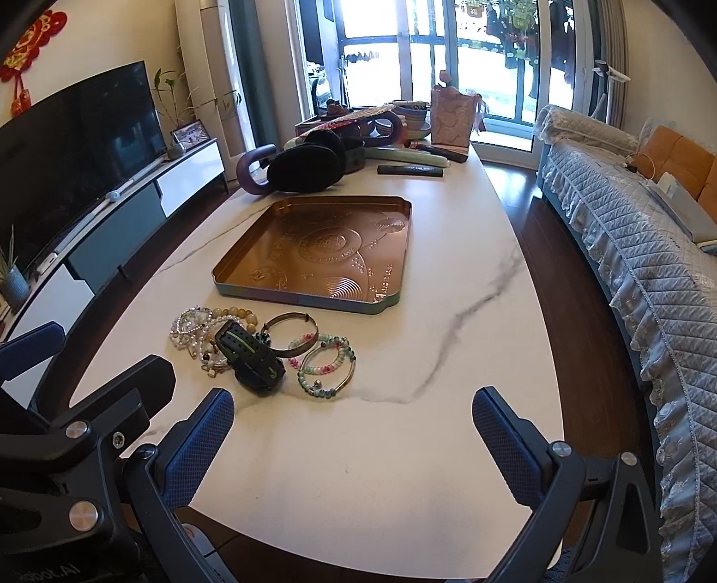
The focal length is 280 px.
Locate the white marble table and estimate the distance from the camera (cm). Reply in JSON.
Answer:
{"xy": [447, 361], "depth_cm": 25.7}

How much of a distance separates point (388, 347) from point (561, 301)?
0.866 m

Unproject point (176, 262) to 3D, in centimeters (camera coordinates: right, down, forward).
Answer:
(-32.0, -5.5, 42.4)

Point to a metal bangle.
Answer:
(290, 334)

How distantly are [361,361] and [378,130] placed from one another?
831 millimetres

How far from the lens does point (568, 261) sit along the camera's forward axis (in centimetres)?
95.7

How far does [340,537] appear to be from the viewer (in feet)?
0.491

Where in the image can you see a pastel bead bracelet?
(328,367)

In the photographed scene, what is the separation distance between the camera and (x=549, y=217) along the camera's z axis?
4.037 feet

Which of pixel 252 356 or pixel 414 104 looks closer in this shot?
pixel 252 356

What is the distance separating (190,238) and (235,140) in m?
1.531

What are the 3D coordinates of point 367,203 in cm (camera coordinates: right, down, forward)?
(1.7, -15.4, 48.4)

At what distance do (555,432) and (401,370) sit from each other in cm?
16.3

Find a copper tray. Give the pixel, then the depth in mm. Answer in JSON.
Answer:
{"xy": [309, 299], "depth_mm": 312}

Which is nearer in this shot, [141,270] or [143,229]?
[143,229]

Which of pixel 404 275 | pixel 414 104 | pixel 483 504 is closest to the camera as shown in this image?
pixel 483 504

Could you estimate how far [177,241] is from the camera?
132.8 centimetres

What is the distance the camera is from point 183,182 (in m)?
1.247

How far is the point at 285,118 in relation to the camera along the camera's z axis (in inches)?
75.01

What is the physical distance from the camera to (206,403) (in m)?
0.087

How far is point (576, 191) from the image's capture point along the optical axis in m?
0.918
